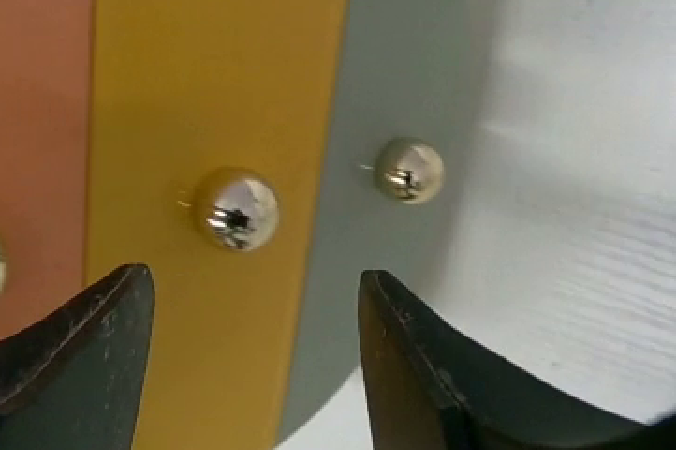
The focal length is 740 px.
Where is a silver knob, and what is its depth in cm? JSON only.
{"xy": [409, 171], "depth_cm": 24.2}
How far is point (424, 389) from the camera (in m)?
0.084
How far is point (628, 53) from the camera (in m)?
0.245
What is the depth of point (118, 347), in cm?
11.9
